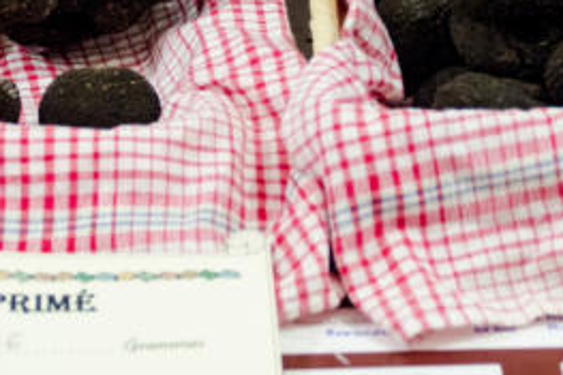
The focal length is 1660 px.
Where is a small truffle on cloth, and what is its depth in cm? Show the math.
Location: (99, 99)
Edge pixels: (39, 101), (157, 99)
Apparent span = sqrt((157 - 39)^2 + (101 - 99)^2) = 118 px
Actual span ≈ 4.2 cm
Distance = focal length * actual span / apparent span = 1660 * 4.2 / 118 = 59.1 cm
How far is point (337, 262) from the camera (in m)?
0.559
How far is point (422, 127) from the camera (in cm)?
54.6
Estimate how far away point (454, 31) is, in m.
0.613
